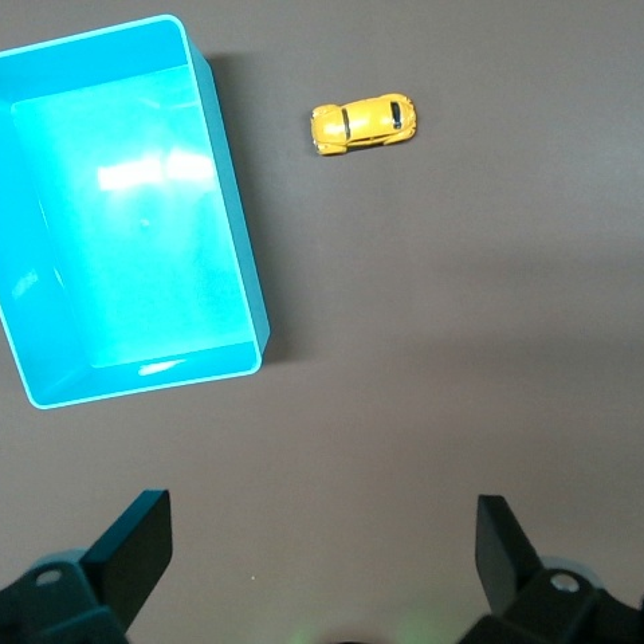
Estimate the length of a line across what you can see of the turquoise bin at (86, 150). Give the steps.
True span ≈ 32.4 cm
Edges: (57, 40), (137, 390)
Apparent span = √((137 - 57)² + (390 - 40)²) = 359 px
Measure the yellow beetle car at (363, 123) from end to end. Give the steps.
True span ≈ 10.4 cm
Edges: (313, 132), (415, 115)
Apparent span = √((415 - 313)² + (132 - 115)²) = 103 px
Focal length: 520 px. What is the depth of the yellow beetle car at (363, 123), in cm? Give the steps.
Distance from the camera = focal length × true span / apparent span = 520 × 10.4 / 103 = 52.5 cm
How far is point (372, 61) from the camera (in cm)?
52.9
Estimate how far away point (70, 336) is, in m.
0.567
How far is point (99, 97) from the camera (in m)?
0.541
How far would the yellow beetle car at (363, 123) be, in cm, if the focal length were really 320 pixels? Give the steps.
Distance from the camera = focal length × true span / apparent span = 320 × 10.4 / 103 = 32.3 cm
